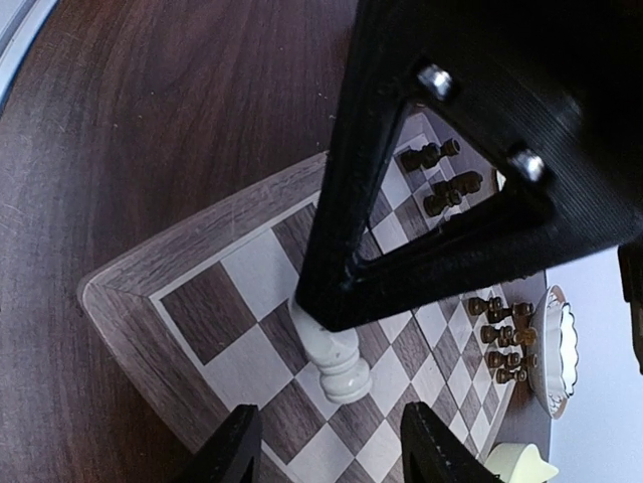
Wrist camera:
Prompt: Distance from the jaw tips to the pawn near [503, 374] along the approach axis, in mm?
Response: Looks like 132 mm.

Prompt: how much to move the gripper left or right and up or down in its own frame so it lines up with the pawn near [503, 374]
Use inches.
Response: Go 6.3 in right and 5.3 in down.

